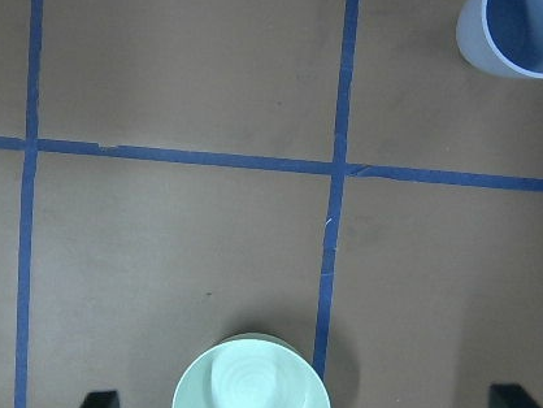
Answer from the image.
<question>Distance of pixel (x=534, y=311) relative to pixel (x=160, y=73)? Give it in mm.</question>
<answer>345 millimeters</answer>
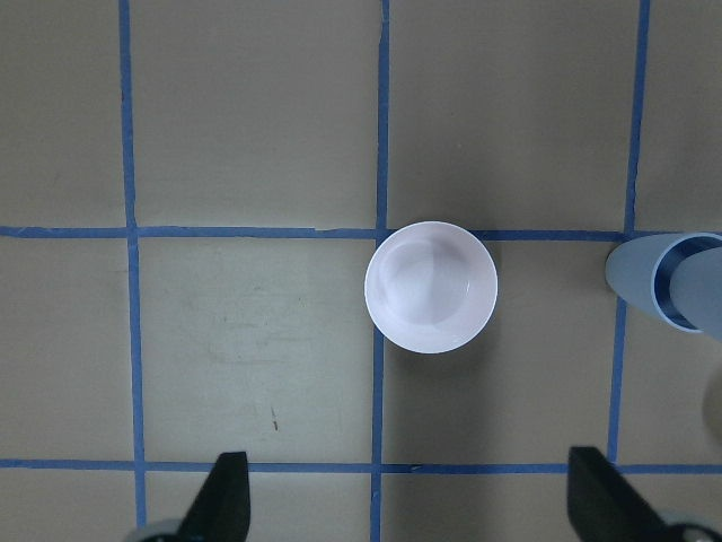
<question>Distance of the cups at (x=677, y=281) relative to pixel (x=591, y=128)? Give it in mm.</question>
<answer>162 millimeters</answer>
